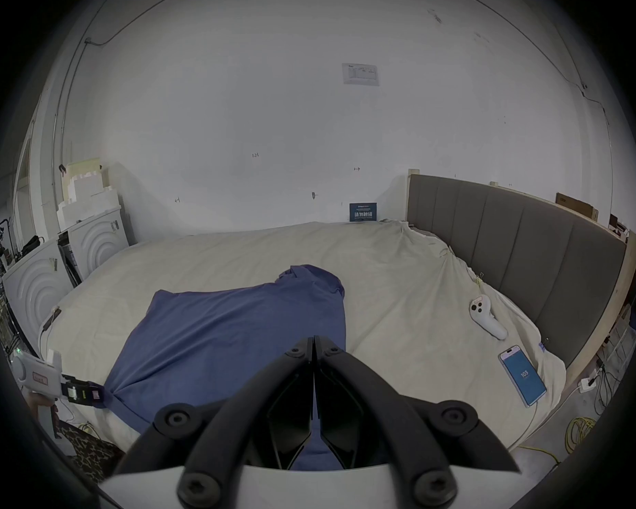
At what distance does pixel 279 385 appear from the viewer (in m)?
0.062

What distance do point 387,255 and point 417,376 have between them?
0.468 m

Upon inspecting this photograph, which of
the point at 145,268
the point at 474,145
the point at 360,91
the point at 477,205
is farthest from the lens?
the point at 474,145

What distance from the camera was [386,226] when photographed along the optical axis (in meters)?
1.024

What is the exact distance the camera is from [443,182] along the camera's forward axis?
688 millimetres

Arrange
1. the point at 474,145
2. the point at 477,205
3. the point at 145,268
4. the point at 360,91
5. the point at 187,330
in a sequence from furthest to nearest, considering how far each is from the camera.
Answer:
the point at 474,145 > the point at 360,91 > the point at 145,268 > the point at 477,205 > the point at 187,330

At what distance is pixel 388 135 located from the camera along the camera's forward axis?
999mm

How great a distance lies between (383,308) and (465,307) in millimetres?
226

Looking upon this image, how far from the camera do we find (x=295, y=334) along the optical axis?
395 millimetres

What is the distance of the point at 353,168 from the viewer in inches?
42.93

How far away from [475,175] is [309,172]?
124.1 centimetres

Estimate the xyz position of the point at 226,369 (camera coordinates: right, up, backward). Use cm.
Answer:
(-18.0, -22.6, -31.3)

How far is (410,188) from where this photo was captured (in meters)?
1.014

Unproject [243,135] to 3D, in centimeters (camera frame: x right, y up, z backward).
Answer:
(-44.9, 71.9, -98.8)

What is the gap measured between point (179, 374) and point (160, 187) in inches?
55.16

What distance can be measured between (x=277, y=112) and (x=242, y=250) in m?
0.827

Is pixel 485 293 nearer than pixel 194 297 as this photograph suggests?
Yes

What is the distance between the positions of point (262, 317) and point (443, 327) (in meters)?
0.431

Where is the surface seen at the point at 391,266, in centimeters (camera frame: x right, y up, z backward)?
(24.2, -4.1, -61.6)

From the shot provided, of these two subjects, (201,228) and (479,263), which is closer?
(479,263)

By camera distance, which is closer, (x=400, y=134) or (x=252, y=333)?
(x=252, y=333)

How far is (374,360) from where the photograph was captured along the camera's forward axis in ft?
1.073

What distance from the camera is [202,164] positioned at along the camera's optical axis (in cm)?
104.1
